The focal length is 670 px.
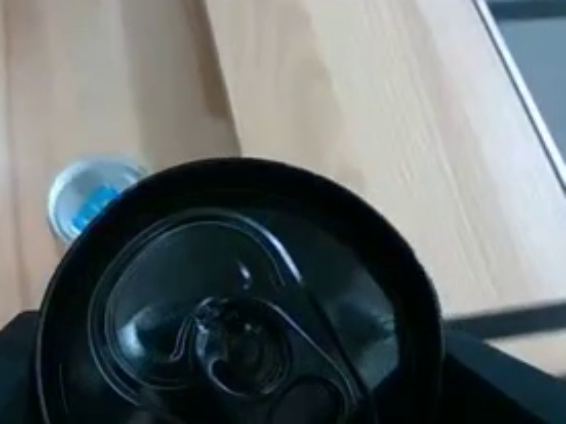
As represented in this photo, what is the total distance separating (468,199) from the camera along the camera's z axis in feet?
1.420

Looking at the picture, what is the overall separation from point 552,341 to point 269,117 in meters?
0.212

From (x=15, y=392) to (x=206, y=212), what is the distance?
0.115ft

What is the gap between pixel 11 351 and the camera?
0.084m

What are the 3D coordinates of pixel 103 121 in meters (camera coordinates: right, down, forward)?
(-0.130, -0.065, 0.470)

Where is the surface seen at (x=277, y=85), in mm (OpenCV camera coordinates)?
(-5, -85, 454)

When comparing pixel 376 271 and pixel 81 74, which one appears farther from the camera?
pixel 81 74

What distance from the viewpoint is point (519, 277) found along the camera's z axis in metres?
0.412

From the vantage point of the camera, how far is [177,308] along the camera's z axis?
0.288 feet

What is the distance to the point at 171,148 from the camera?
1.535ft

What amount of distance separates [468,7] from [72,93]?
0.297 m

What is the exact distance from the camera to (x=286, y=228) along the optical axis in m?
0.095

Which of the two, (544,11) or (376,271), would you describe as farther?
(544,11)

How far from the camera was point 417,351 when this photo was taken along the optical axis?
0.096 m

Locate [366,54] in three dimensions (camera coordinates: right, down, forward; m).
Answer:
(0.055, -0.109, 0.478)

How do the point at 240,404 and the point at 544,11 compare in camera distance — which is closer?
the point at 240,404

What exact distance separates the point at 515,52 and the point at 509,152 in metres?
1.426

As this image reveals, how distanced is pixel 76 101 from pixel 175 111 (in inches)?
2.85

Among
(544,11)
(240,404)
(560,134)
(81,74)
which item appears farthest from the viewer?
(544,11)

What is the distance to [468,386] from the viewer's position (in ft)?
0.285

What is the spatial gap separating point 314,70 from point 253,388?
15.70 inches

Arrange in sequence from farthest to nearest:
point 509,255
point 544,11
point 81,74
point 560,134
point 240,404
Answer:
point 544,11, point 560,134, point 81,74, point 509,255, point 240,404

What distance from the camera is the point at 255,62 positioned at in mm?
461
